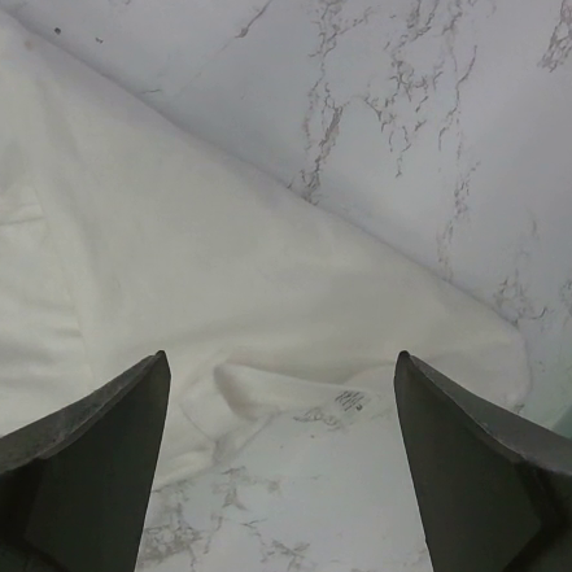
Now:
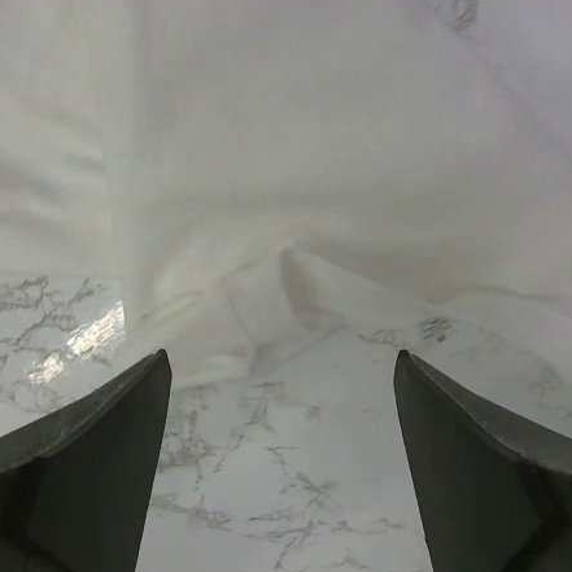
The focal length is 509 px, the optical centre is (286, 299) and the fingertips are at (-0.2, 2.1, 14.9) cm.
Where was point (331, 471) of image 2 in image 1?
[300, 534]
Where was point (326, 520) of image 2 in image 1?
out of view
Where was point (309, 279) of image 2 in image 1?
[240, 383]
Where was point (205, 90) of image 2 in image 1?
[139, 268]
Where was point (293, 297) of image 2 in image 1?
[231, 399]
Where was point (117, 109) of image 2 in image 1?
[83, 292]
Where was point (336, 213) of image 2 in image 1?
[249, 333]
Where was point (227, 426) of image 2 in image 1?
[207, 511]
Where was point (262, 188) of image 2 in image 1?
[190, 327]
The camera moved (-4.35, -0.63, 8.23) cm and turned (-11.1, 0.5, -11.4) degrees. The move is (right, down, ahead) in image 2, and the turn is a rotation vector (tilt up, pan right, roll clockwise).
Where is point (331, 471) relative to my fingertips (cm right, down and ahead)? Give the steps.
Match in image 1: (300, 534)
Lens distortion: small
With the camera's turn undone = (300, 534) rotated by (11.1, -0.5, 11.4) degrees = (261, 421)
Parallax in x = 261 - 331 = -70 px
Pixels from centre = 261 - 286 = -25 px
Depth = (focal length * move right - pixels from centre * move ahead) / parallax = (509 * (-4.35) - (-25) * 8.23) / (-70) = (-2214.15 - (-205.75)) / (-70) = -2008.4 / (-70) = 28.7 cm
Right of the camera = (x - centre x) * depth / focal length = (331 - 286) * 28.7 / 509 = 2.5 cm
Down from the camera = (y - centre y) * depth / focal length = (471 - 299) * 28.7 / 509 = 9.7 cm
Offset = (right, down, depth) - fingertips = (2.5, 9.7, 28.7) - (-0.2, 2.1, 14.9) = (2.7, 7.6, 13.8) cm
Would closing now pinch that exact spot? no
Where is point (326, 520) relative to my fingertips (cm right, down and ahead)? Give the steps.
Match in image 1: out of view, so can't triangulate
Depth: about 28.8 cm
Right of the camera = (x - centre x) * depth / focal length = (326 - 286) * 28.8 / 509 = 2.3 cm
Down from the camera = (y - centre y) * depth / focal length = (520 - 299) * 28.8 / 509 = 12.5 cm
Offset = (right, down, depth) - fingertips = (2.3, 12.5, 28.8) - (-0.2, 2.1, 14.9) = (2.5, 10.4, 13.9) cm
Would closing now pinch that exact spot? no
